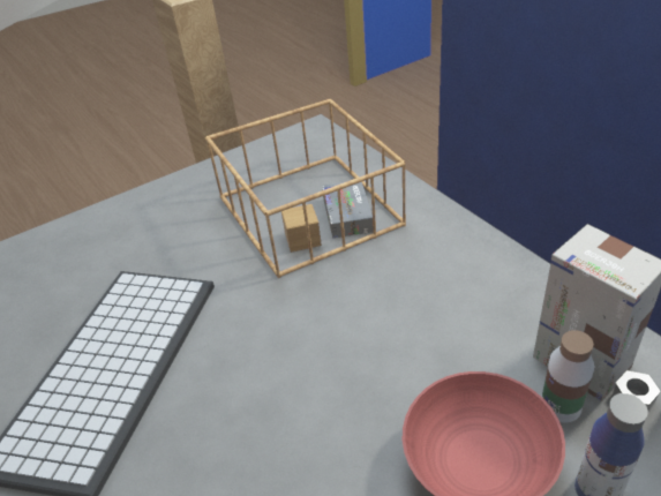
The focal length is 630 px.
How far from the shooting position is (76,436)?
676 mm

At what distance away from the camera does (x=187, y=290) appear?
2.714ft

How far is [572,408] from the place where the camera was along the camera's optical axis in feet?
2.057

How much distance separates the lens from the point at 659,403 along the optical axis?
0.648 metres

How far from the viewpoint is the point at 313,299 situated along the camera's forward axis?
0.818m

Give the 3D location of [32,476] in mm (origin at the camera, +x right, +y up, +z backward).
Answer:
(-288, -224, -648)

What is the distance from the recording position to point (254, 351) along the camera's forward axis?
761 mm

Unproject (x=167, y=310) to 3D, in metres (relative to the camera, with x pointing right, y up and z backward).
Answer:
(-0.198, -0.078, -0.802)

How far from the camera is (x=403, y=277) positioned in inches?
32.80

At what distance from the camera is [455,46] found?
1254mm

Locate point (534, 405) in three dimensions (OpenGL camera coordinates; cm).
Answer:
(20.7, -16.0, -62.2)

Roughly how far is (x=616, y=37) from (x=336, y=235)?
531mm

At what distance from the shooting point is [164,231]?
37.50 inches
